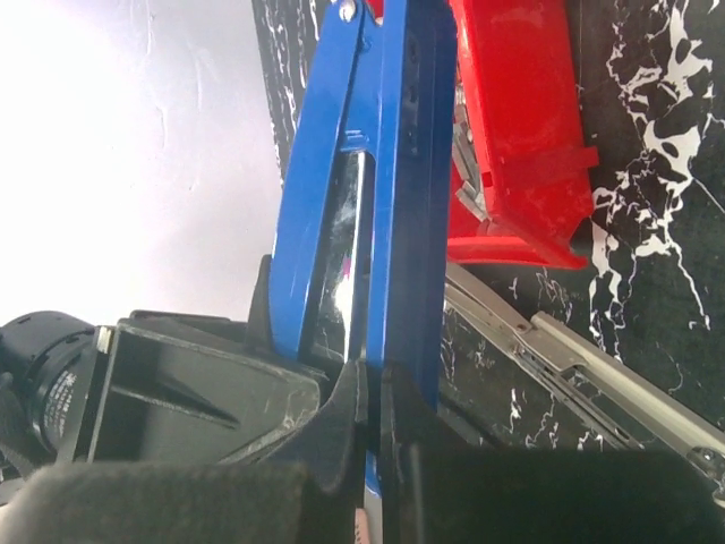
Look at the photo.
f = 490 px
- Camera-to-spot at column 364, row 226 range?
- 153 mm
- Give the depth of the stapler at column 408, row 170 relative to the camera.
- 136 mm
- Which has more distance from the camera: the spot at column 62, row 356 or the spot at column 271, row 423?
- The spot at column 62, row 356
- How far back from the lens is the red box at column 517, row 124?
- 235 mm
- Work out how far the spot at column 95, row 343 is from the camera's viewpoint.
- 185 mm
